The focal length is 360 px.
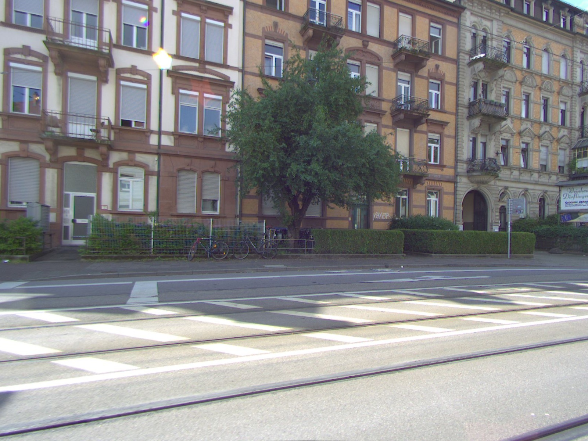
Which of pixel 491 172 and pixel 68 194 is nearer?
pixel 68 194

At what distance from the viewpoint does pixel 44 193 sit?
634 inches

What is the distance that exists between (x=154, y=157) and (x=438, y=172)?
17.6 meters

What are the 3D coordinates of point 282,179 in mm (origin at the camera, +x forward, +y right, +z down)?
(15650, -476, -1707)

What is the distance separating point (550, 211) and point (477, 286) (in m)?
23.4

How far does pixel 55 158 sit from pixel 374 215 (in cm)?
1657

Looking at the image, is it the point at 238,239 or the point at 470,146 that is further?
the point at 470,146

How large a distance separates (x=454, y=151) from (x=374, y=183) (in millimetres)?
12416

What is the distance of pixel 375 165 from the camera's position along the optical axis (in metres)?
14.8

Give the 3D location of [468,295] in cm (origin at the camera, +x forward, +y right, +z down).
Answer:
(779, 386, 159)

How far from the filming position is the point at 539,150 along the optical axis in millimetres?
28022

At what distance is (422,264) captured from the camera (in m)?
13.9

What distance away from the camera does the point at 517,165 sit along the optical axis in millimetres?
26625

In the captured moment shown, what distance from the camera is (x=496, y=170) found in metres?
26.0

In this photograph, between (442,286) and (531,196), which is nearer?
(442,286)

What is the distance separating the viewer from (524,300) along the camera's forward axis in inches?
289

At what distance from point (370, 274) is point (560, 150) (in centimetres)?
2757

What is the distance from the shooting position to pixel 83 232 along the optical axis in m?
13.8

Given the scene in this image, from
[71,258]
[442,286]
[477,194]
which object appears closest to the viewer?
[442,286]

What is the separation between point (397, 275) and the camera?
10.6 meters

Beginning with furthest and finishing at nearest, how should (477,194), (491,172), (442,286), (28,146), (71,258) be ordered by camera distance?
(477,194)
(491,172)
(28,146)
(71,258)
(442,286)

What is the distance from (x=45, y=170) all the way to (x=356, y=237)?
13.7 meters

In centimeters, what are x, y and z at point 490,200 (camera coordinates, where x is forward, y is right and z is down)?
(2564, 1431, -142)
